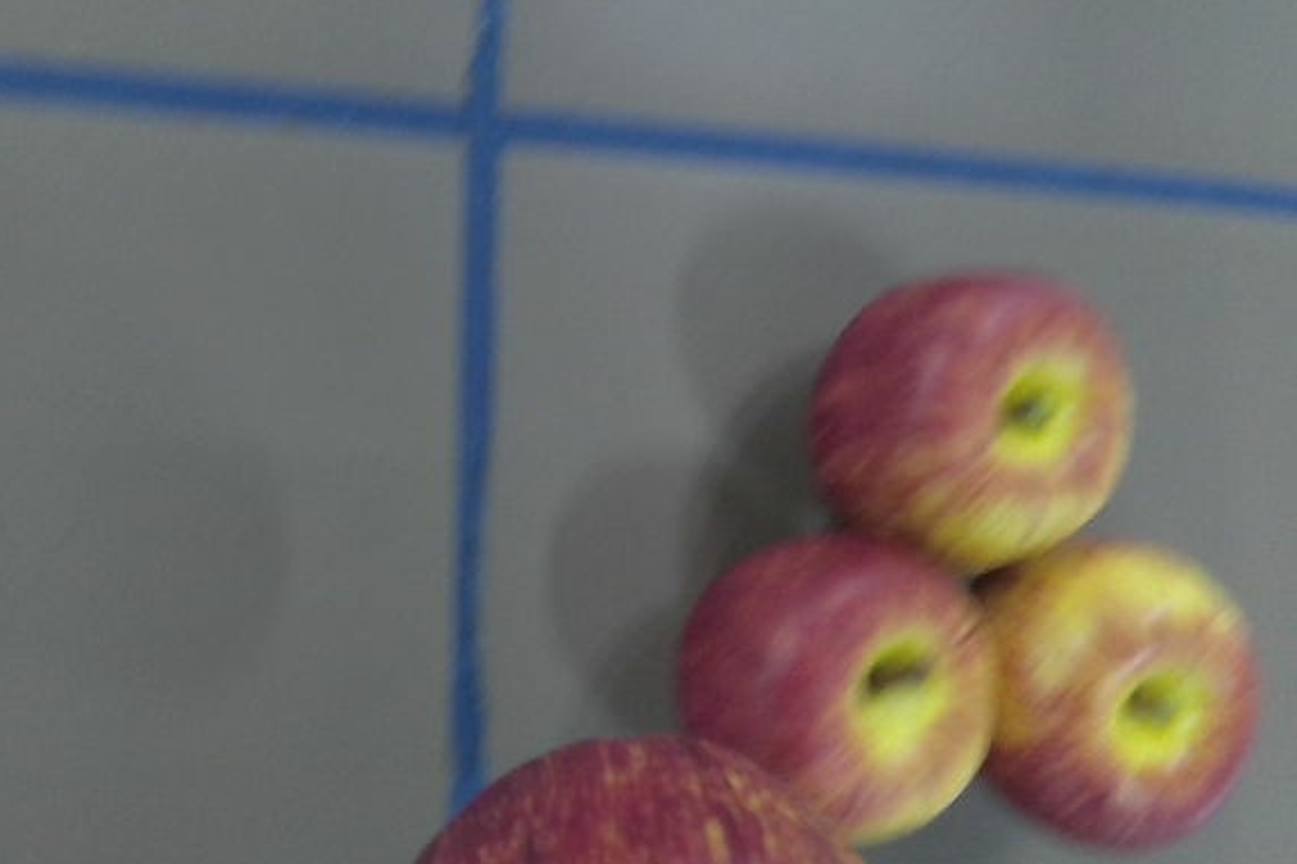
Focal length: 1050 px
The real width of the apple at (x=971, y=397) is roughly 7.1 cm.
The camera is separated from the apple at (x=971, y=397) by 23.2 cm.
